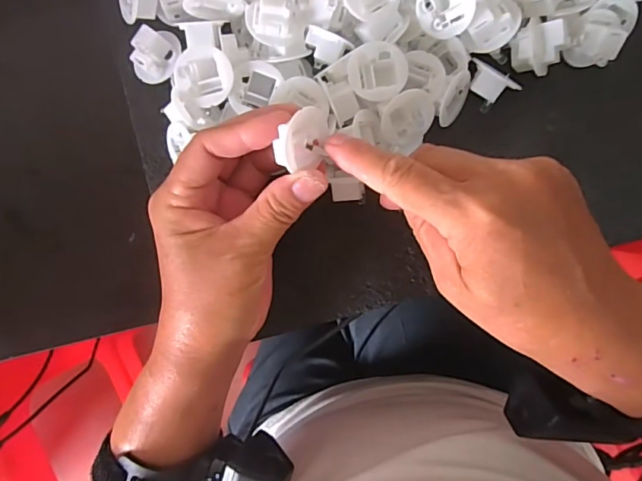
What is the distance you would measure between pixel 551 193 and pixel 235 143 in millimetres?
141

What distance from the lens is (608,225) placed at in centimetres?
29.2

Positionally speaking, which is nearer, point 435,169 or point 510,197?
point 510,197

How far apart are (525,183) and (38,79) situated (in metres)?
0.30

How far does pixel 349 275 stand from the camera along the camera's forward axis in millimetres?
289

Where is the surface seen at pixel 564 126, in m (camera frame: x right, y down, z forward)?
(0.149, -0.070, 0.293)

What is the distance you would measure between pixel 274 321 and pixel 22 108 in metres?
0.22

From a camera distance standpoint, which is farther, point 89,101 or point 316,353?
point 316,353

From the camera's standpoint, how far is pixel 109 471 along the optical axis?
243 millimetres

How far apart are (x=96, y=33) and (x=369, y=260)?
0.24 meters

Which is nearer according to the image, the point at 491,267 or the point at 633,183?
the point at 491,267

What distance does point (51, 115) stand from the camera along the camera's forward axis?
1.051ft

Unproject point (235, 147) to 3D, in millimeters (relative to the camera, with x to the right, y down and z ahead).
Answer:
(-41, -44, 227)

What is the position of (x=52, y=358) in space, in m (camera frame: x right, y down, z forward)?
(-0.359, 0.157, 0.645)

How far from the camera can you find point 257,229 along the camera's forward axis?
0.23 metres

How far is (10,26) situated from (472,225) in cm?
31.2

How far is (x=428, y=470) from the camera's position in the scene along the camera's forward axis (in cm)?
27.4

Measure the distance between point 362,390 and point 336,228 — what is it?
7.06 inches

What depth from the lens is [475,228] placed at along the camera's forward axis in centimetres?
19.0

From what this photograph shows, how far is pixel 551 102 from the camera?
0.961 ft

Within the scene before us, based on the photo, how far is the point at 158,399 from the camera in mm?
245

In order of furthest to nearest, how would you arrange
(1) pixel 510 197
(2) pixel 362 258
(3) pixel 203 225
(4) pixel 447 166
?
(2) pixel 362 258, (3) pixel 203 225, (4) pixel 447 166, (1) pixel 510 197

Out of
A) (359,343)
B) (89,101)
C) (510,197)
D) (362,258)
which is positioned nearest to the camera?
(510,197)
